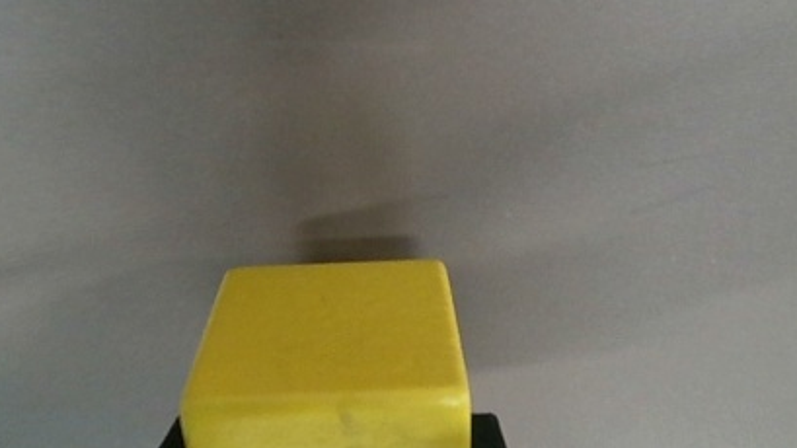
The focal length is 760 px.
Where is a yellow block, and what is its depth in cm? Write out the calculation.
Pixel: (328, 419)
Endpoints: (186, 438), (469, 428)
Size in the image = √((469 - 186)² + (438 - 428)²) = 283 px
Physical size ≈ 4.7 cm
Depth = focal length · physical size / size in the image = 760 · 4.7 / 283 = 12.6 cm
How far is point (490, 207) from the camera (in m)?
0.183
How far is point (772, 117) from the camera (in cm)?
17.3
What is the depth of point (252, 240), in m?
0.187
